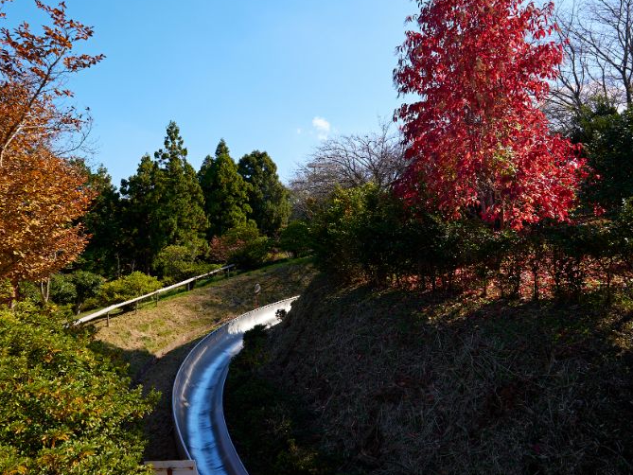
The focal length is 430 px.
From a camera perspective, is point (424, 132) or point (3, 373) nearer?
point (3, 373)

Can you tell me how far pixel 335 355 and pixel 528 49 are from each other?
23.4ft

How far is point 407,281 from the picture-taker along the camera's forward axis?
1040cm

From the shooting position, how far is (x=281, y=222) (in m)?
41.0

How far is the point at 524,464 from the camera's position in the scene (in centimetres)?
610

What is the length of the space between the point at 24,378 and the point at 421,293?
754 cm

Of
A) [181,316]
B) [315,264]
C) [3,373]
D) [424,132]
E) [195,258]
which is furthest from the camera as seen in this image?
[195,258]

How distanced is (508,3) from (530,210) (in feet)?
12.8

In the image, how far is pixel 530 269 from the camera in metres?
8.08

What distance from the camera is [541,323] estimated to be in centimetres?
742

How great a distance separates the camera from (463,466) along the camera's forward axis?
21.0ft

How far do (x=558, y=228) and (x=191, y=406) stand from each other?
934 centimetres

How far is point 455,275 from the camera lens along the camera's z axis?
30.5ft

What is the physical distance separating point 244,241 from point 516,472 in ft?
87.8

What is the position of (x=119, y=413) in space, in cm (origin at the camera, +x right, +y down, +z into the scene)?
(-234, 209, 491)

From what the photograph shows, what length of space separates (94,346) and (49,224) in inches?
125

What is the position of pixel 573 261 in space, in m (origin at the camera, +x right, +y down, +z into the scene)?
(3.95, 0.36, 7.47)

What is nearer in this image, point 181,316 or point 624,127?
point 624,127

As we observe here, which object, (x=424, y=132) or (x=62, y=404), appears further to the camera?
(x=424, y=132)

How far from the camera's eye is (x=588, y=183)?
429 inches

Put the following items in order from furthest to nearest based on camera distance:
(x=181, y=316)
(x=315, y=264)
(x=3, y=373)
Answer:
(x=181, y=316), (x=315, y=264), (x=3, y=373)

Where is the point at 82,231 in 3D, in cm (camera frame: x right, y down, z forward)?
(-1362, -35, 2355)

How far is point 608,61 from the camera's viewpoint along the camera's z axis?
20733mm
